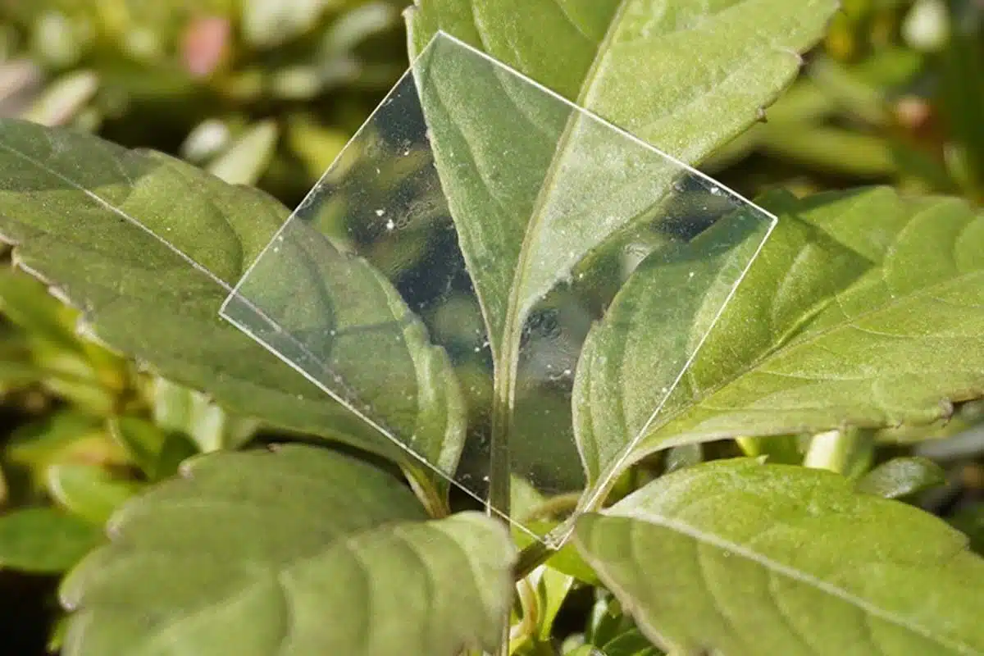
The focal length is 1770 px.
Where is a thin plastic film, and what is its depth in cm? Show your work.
Pixel: (485, 270)
Edge pixels: (249, 332), (749, 202)
Apparent span = sqrt((749 - 249)**2 + (332 - 202)**2) = 517 px
Real span ~ 2.5 cm
Depth = focal length * real span / apparent span = 1770 * 2.5 / 517 = 8.6 cm
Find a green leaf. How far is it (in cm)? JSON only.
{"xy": [88, 491], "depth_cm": 10.8}
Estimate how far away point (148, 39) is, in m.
0.158
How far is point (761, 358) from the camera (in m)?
0.087
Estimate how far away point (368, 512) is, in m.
0.078
